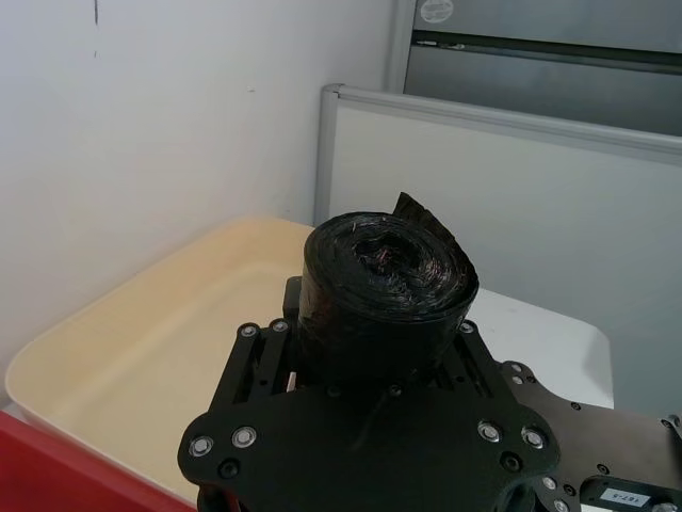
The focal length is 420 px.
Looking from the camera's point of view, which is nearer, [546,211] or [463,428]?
[463,428]

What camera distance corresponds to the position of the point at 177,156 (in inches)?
18.96

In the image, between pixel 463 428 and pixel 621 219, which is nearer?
pixel 463 428

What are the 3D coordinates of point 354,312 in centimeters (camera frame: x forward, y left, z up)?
(11.3, -0.4, -1.5)

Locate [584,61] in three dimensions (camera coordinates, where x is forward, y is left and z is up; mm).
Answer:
(770, -454, 364)

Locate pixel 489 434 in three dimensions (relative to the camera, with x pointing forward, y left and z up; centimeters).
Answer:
(11.4, -4.1, -4.9)

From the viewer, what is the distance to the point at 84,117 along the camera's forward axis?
1.226ft

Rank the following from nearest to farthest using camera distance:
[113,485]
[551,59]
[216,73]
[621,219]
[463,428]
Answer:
[463,428] < [113,485] < [216,73] < [621,219] < [551,59]

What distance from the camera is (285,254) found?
2.048 ft

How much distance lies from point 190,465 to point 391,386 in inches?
2.35

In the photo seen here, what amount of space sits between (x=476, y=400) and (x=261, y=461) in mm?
63

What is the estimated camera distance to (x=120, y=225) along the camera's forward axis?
0.444 meters

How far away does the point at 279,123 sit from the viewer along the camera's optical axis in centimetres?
63.8

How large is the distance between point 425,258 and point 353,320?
0.108 feet

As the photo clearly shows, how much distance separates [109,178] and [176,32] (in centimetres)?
16.3

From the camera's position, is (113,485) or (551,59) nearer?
(113,485)

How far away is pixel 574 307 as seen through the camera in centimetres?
69.6

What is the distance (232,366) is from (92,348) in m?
0.323

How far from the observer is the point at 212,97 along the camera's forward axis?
1.636 ft

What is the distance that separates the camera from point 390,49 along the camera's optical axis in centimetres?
88.0

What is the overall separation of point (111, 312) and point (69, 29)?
252mm

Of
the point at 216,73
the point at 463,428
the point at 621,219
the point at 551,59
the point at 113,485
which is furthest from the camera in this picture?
the point at 551,59

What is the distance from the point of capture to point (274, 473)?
103 millimetres
